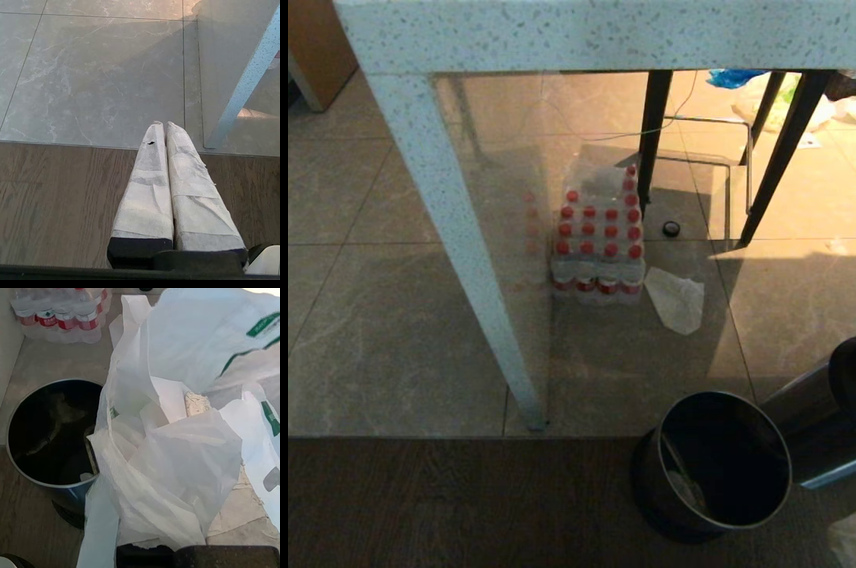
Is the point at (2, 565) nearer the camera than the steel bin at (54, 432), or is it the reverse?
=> point at (2, 565)
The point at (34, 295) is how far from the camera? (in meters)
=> 0.858
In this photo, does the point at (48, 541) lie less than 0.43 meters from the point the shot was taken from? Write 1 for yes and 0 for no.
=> 0
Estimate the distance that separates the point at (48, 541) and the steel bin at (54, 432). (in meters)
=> 0.260
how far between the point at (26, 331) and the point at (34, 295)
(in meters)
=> 0.146
